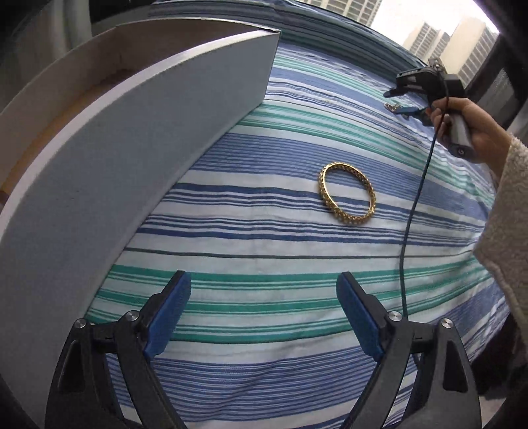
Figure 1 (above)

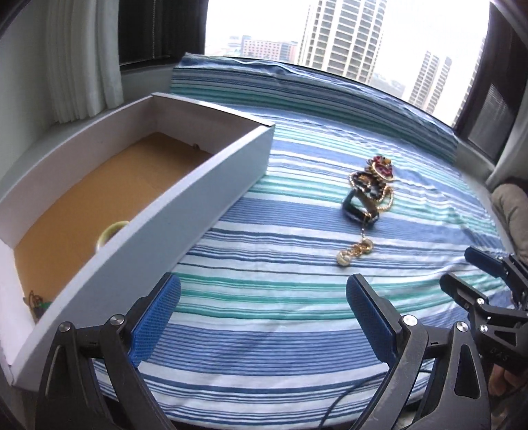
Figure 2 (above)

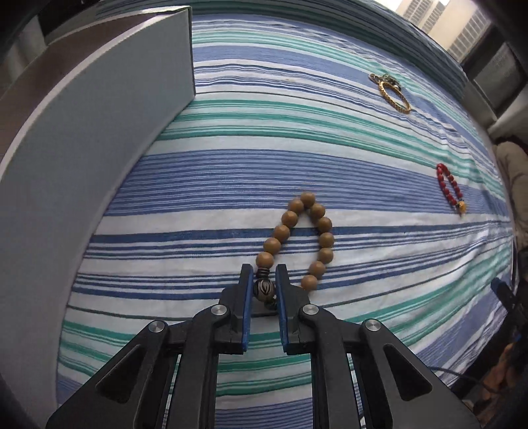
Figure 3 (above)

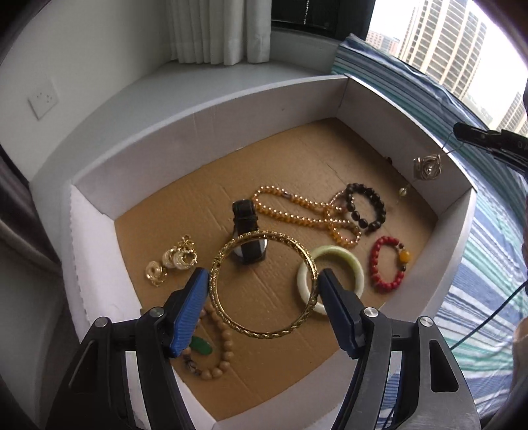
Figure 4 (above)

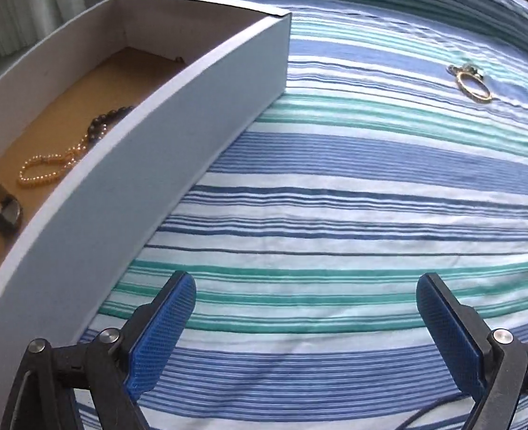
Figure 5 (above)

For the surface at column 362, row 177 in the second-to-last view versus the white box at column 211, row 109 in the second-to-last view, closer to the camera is the white box at column 211, row 109 in the second-to-last view.
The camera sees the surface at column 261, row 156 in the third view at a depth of 15.8 cm.
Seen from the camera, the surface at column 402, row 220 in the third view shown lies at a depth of 16.3 cm.
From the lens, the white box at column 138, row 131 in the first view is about 8.9 cm away.
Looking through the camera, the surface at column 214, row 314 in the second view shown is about 21.0 cm away.
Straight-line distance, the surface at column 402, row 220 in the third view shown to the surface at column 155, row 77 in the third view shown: 24.4 cm.
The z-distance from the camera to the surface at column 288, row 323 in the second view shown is 21.6 cm.
